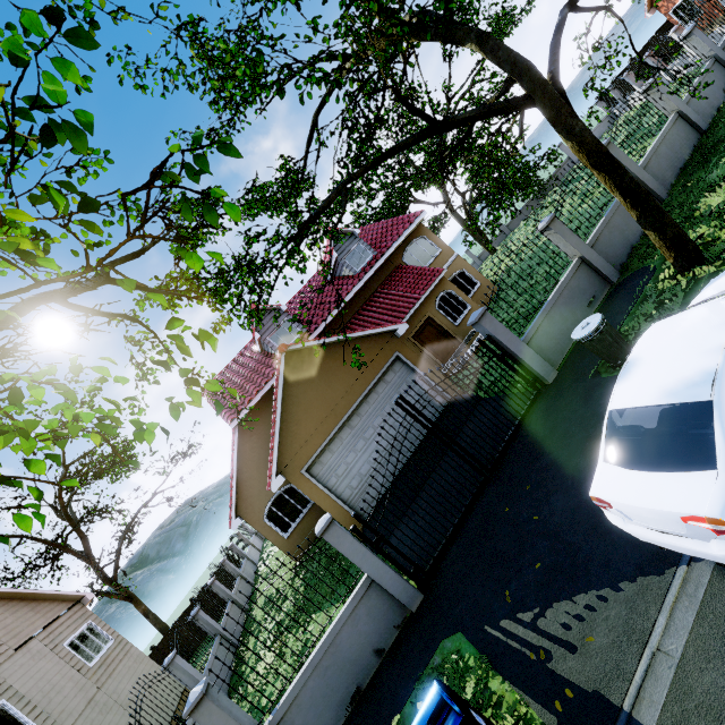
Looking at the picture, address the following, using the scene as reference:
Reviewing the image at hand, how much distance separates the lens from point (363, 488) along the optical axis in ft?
38.4

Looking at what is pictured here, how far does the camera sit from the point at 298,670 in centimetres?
895

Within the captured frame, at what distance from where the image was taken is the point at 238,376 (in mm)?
19359

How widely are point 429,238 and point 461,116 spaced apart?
1331 cm

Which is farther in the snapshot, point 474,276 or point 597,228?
point 474,276

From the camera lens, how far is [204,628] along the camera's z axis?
14.6 meters

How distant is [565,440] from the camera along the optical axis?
22.5 ft

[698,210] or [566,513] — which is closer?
[566,513]

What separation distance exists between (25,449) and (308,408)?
9.69m

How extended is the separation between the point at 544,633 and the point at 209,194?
6046 millimetres

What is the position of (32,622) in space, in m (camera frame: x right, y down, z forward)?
(-12.43, 9.79, 13.65)

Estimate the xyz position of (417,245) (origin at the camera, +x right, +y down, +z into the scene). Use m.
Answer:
(3.17, -6.76, 20.89)

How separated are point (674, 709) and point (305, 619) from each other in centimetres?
1007

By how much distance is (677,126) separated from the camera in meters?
12.0

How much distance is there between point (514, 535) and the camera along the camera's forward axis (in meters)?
6.23

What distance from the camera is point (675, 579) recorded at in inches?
154

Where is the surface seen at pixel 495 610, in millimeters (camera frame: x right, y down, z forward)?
(2012, 3742, 5480)

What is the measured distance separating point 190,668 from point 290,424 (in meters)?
8.59

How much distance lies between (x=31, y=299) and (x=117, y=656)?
662 inches

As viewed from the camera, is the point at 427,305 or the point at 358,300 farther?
the point at 358,300

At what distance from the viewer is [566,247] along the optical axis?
997 centimetres

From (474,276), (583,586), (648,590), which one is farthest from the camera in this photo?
(474,276)

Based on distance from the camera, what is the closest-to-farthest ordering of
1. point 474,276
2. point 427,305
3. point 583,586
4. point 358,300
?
point 583,586
point 427,305
point 358,300
point 474,276
